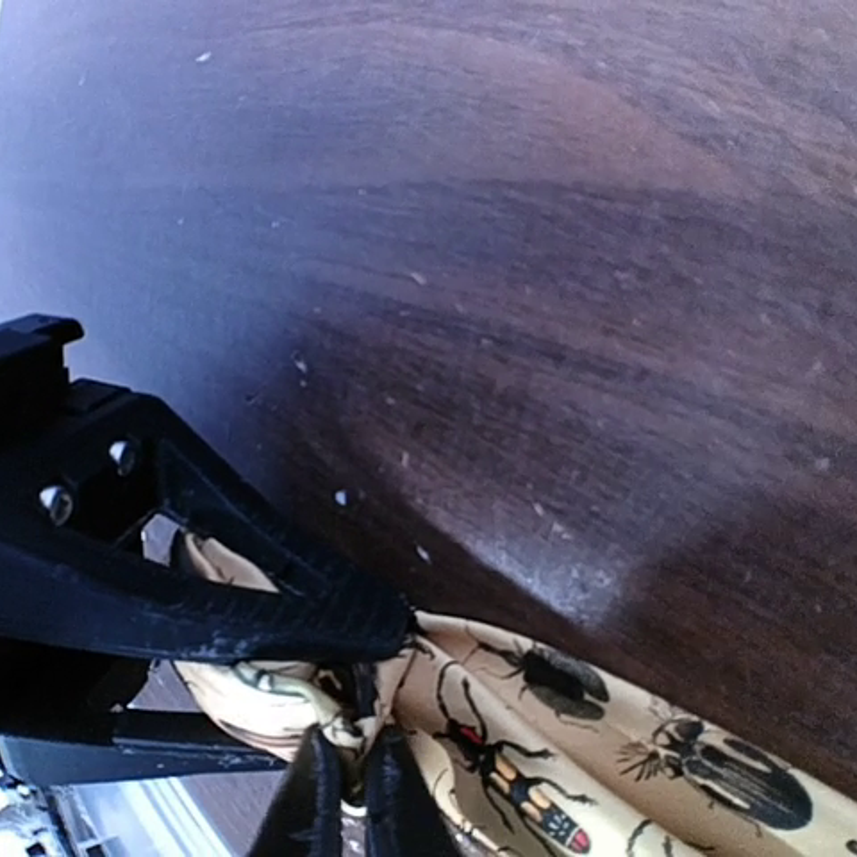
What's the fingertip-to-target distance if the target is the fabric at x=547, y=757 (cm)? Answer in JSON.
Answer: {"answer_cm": 3.3}
